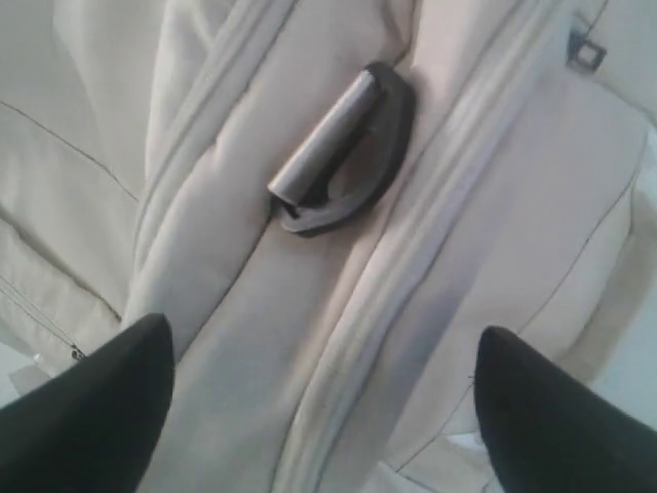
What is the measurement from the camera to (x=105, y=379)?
86 millimetres

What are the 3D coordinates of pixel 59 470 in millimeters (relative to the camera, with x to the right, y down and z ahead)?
(-36, 33, 69)

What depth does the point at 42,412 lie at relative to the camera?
75 mm

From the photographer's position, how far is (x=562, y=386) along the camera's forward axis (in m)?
0.091

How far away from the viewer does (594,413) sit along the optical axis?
8.2 centimetres

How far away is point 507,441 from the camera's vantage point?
0.100 m

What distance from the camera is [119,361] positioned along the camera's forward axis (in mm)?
91

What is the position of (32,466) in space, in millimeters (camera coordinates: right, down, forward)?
(-36, 30, 63)

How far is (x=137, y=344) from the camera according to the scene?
0.322ft

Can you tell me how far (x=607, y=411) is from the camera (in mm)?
84

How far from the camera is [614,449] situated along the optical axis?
0.236 ft

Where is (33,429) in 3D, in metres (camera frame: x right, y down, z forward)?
(-0.040, 0.028, 0.070)
